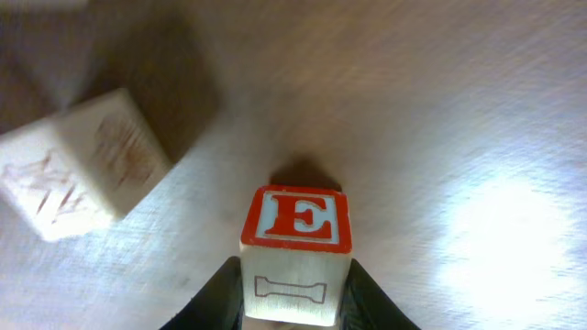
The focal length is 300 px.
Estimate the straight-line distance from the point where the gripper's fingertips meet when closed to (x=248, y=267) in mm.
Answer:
20

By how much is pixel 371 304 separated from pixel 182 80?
82mm

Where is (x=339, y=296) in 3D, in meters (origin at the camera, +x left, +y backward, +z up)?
(-0.014, -0.082, -0.037)

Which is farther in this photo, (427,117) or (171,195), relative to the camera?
(171,195)

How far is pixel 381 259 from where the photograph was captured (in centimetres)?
11.5

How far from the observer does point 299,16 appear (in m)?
0.080

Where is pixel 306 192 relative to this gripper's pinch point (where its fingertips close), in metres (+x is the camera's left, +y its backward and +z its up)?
(-0.005, 0.000, 0.026)

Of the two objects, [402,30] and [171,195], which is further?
[171,195]

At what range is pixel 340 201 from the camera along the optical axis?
93mm

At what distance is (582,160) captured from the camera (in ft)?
0.287

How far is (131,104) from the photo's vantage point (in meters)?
0.098

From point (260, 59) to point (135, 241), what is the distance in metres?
0.098

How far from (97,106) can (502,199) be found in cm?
12.9

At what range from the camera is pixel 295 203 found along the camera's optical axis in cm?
9.0

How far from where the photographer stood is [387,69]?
0.083 meters

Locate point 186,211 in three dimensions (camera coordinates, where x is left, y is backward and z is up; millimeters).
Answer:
(41, -117, -19)

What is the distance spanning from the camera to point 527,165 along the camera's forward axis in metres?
0.090

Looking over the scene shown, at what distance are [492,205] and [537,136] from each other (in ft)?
0.084

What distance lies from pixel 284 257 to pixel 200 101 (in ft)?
0.181

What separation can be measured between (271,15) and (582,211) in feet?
0.376

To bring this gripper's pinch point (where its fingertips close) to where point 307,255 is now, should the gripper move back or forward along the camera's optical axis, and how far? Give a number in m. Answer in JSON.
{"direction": "back", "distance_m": 0.018}

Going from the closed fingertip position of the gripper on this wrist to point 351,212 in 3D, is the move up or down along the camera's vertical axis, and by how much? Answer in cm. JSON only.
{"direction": "up", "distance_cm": 1.8}

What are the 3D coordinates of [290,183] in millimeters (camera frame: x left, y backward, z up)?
(0, -105, -7)

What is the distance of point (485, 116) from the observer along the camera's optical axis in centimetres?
8.6
